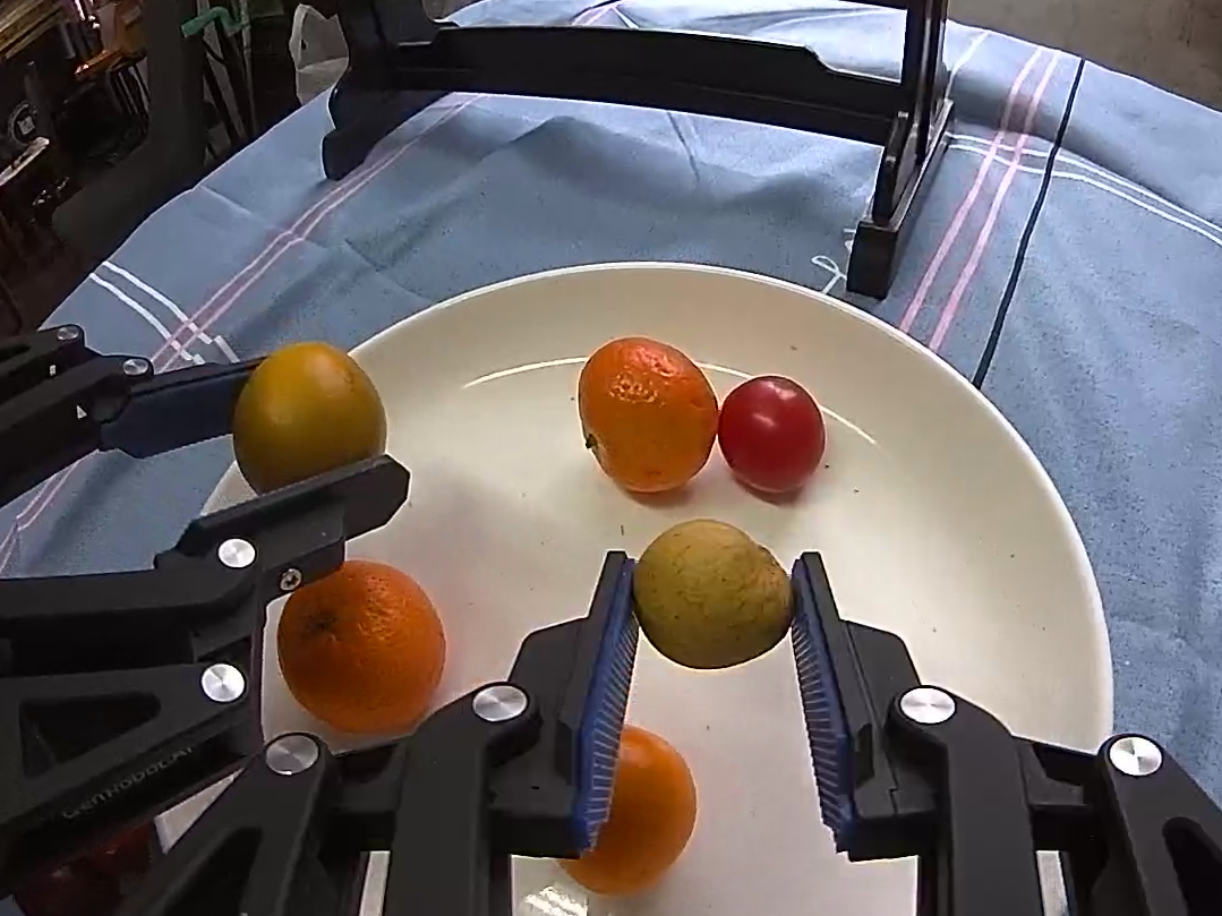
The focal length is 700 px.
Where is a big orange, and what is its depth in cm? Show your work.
Pixel: (644, 395)
Opposite edges: (648, 339), (648, 493)
Apparent span = 493 - 339 = 154 px
Real span ≈ 4.2 cm
Distance from the camera = focal length × real span / apparent span = 700 × 4.2 / 154 = 19.1 cm
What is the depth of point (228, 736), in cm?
7.2
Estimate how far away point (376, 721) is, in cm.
14.2
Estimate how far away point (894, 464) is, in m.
0.196
